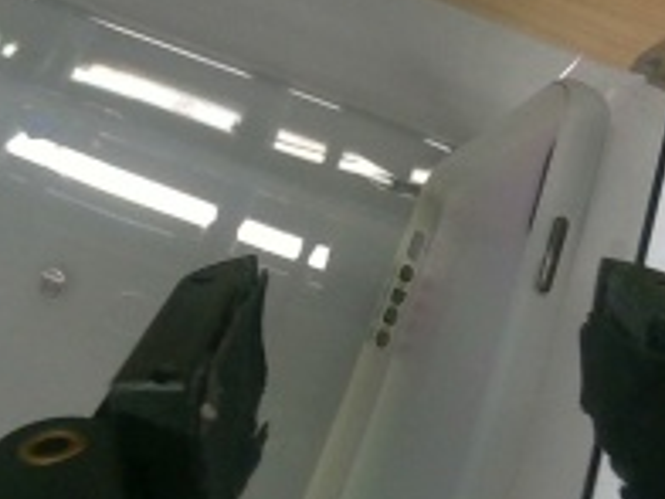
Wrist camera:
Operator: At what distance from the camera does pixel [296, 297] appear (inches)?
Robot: approximately 8.2 in
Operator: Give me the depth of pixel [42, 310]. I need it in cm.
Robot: approximately 19.8 cm
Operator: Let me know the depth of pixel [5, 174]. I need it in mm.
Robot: approximately 209 mm
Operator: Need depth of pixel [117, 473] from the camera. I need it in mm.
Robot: approximately 67 mm
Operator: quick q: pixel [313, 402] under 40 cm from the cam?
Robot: yes
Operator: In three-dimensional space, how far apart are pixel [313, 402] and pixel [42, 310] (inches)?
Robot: approximately 3.0 in
